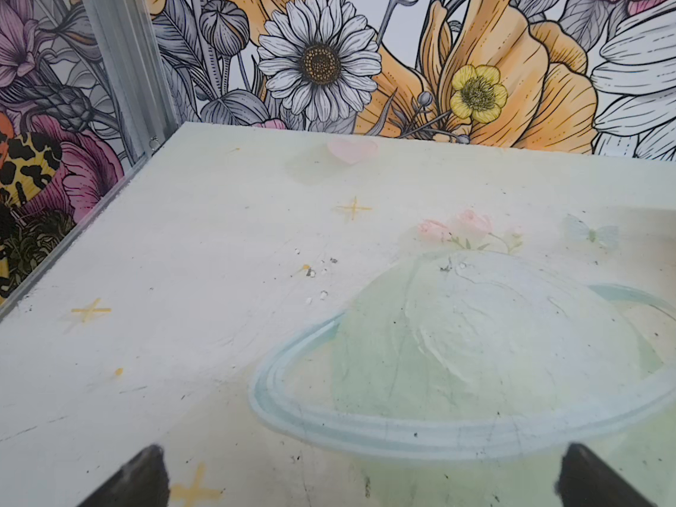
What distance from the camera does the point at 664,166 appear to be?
0.384m

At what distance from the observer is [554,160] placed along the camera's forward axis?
39.3cm

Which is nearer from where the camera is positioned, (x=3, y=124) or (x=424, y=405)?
(x=424, y=405)

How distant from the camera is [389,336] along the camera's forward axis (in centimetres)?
24.8

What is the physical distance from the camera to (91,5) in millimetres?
386

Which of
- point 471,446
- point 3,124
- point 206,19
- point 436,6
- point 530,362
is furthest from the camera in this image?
point 206,19

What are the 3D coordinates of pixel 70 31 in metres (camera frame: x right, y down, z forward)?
(-0.235, -0.184, 0.369)

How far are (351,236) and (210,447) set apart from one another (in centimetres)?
16.6

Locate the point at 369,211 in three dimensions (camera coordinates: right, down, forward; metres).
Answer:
(0.027, -0.033, 0.337)

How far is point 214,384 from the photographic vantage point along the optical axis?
22.8 cm

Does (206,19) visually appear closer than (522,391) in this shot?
No

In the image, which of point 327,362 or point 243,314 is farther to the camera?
point 243,314

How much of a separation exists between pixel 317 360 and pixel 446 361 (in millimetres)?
75

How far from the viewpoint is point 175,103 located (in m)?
0.475

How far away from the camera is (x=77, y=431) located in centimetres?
21.2

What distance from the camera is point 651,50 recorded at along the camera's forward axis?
35.5 cm

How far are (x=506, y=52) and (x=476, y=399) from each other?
12.65 inches

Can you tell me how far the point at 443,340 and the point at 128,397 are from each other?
0.179m

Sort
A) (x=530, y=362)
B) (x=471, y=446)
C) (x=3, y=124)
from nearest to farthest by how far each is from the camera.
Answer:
(x=471, y=446) → (x=530, y=362) → (x=3, y=124)

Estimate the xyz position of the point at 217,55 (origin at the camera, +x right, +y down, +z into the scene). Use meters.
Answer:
(-0.127, -0.198, 0.435)

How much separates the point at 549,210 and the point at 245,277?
25.8 cm

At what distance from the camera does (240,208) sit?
0.341 metres

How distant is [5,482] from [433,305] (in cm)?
23.5
